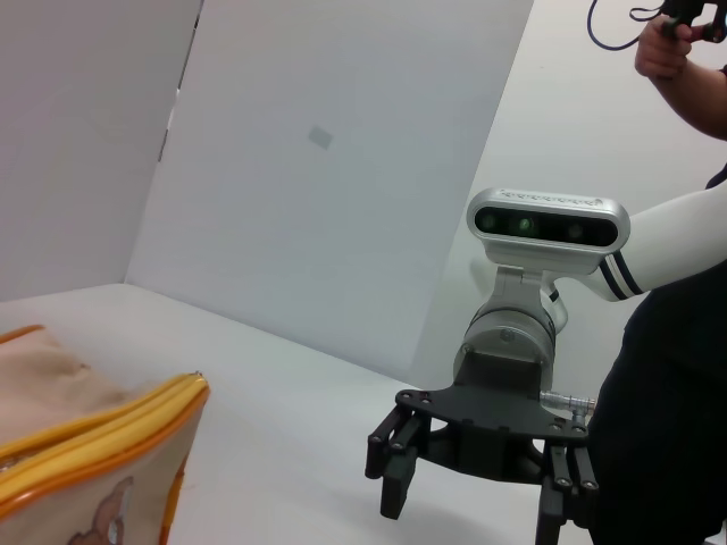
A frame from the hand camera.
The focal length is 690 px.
closest between the spot at pixel [224, 494] and the spot at pixel [42, 229]:
The spot at pixel [224, 494].
the spot at pixel [164, 118] depth (from camera):
35.7 inches.
the spot at pixel [448, 445] depth (from camera):
14.6 inches.
depth gap the spot at pixel [604, 316] vs the spot at pixel [583, 521]:
54.7 inches.
straight-line distance the spot at pixel [583, 521] to the spot at pixel [448, 445]:
3.0 inches.
the spot at pixel [599, 68] depth (from camera):
62.6 inches.
